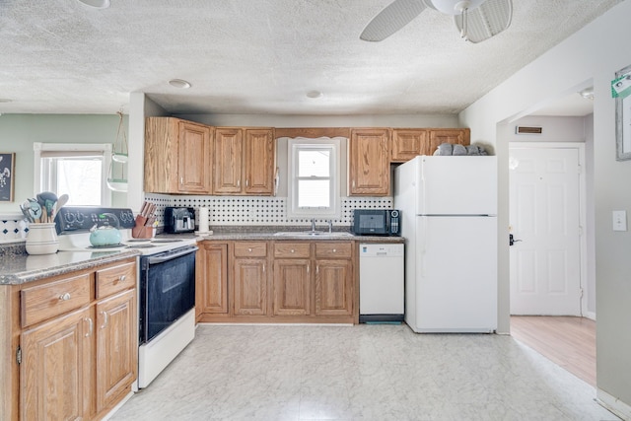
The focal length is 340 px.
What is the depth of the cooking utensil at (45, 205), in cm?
197.6
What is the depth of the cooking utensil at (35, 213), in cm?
192.1
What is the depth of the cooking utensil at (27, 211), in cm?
192.4
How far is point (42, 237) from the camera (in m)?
1.930
